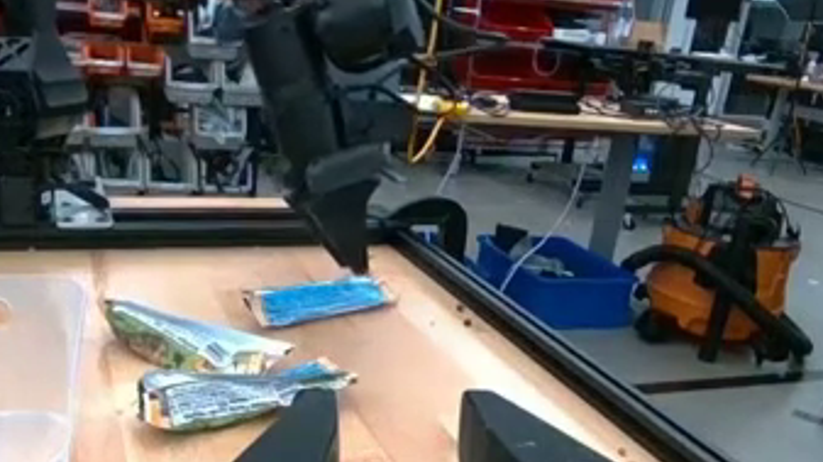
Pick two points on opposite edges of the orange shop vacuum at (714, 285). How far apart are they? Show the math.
Physical size ~ 53.9 cm
Opposite edges: (704, 191), (721, 346)
Size in pixels = sqrt((721 - 704)**2 + (346 - 191)**2) = 156 px
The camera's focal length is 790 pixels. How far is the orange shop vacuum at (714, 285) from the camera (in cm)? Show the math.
Depth = focal length * physical size / size in pixels = 790 * 53.9 / 156 = 273.0 cm
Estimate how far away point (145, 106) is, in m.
2.369
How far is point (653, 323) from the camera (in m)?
2.871
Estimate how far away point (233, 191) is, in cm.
245.4
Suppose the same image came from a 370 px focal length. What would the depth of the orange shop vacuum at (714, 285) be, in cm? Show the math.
Depth = focal length * physical size / size in pixels = 370 * 53.9 / 156 = 127.8 cm
